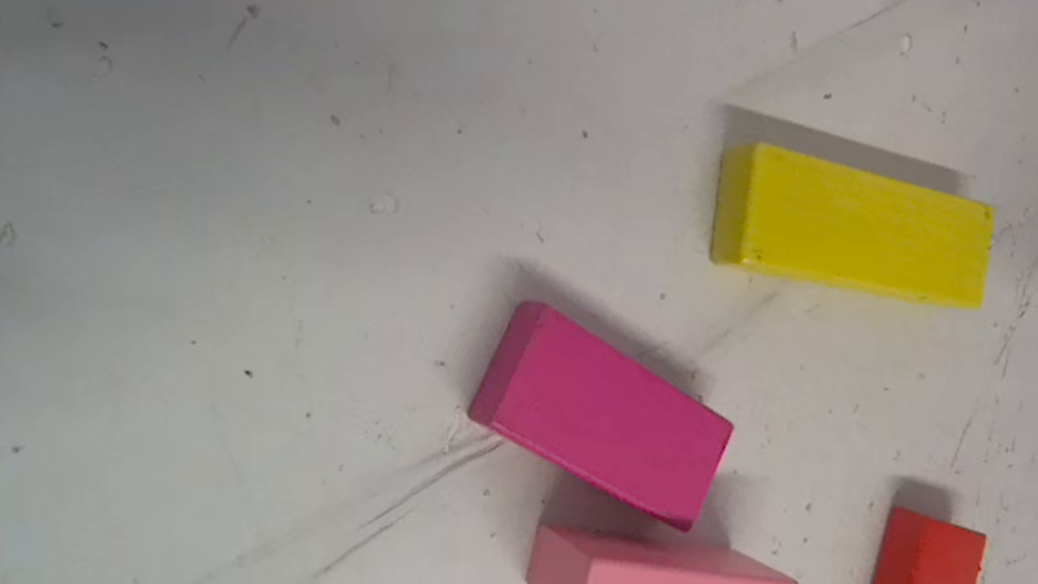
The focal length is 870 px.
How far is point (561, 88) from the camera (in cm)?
20.4
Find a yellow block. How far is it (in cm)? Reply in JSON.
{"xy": [818, 221], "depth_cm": 22.6}
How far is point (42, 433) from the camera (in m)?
0.162
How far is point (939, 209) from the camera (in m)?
0.246
